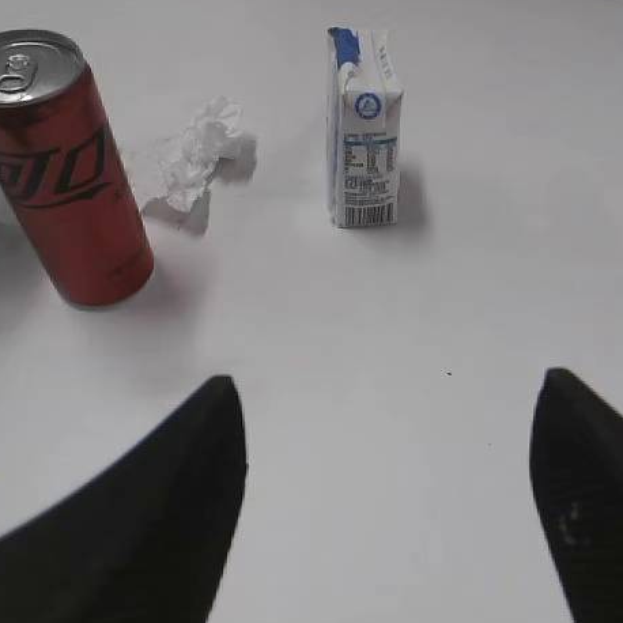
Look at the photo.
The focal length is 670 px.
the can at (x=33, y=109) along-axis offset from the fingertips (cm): 18
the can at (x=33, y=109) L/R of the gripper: left
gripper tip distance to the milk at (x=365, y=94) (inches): 10
